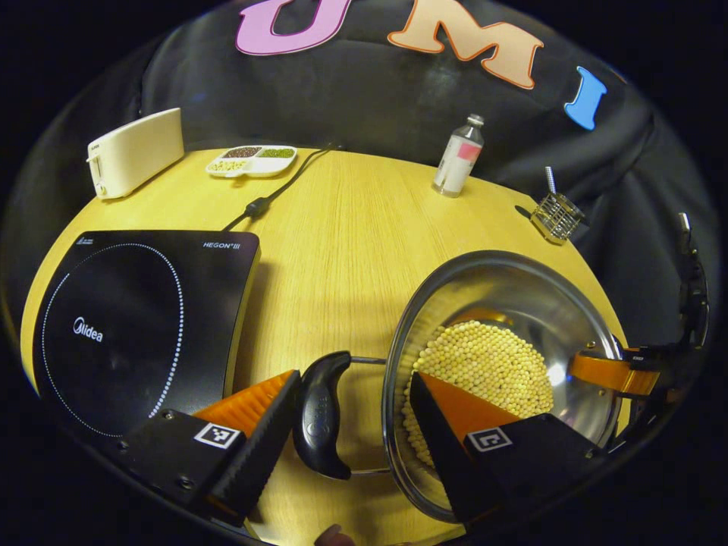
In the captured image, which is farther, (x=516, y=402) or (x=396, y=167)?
(x=396, y=167)

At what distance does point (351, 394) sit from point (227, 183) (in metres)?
0.391

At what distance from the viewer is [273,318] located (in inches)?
7.68

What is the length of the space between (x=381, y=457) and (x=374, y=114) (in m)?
0.630

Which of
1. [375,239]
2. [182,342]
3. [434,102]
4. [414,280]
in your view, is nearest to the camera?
[182,342]

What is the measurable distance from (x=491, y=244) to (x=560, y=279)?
6.61 inches

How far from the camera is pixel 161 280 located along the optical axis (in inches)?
5.27

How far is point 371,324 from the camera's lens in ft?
0.687

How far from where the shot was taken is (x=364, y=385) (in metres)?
0.170

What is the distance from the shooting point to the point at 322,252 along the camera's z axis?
26.1 centimetres

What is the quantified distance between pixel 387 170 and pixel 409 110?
0.179 metres

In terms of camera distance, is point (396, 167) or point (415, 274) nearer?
point (415, 274)

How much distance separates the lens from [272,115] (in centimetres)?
42.7

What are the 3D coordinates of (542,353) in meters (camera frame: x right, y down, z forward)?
(0.190, 0.095, 0.192)

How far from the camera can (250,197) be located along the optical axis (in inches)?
12.28

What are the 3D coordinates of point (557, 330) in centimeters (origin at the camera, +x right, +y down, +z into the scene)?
(20.4, 6.6, 18.8)

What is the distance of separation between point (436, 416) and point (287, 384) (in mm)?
81

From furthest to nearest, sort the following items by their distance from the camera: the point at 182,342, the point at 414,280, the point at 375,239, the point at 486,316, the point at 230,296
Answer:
1. the point at 375,239
2. the point at 414,280
3. the point at 486,316
4. the point at 230,296
5. the point at 182,342

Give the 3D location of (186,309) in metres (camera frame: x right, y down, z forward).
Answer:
(-0.116, 0.026, 0.126)

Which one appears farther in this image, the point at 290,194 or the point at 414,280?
the point at 290,194

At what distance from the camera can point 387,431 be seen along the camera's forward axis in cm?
8.9

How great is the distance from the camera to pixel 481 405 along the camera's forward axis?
9.4 cm

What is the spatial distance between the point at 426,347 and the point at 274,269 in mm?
166
